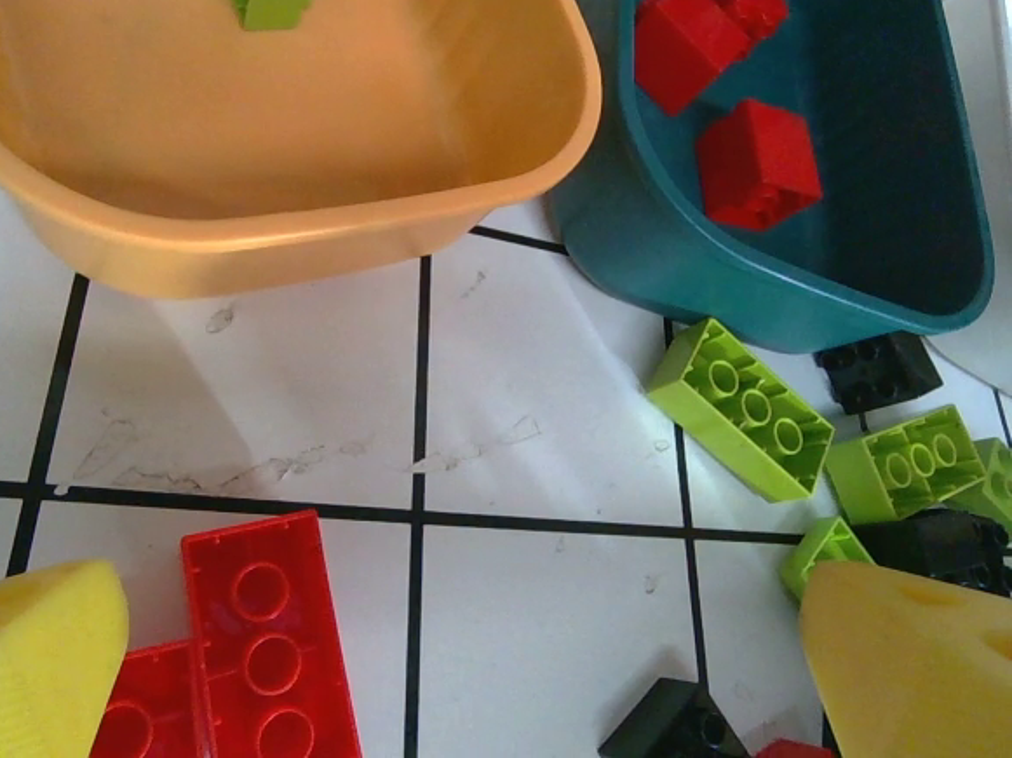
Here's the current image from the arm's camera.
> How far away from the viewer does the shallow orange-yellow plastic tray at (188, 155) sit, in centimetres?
approx. 20.7 centimetres
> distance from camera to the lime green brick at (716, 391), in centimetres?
approx. 23.4 centimetres
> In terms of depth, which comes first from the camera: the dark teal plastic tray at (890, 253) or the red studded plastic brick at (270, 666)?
the red studded plastic brick
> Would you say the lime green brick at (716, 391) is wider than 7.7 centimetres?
no
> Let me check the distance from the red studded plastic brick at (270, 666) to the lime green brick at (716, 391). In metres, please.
approx. 0.164 metres
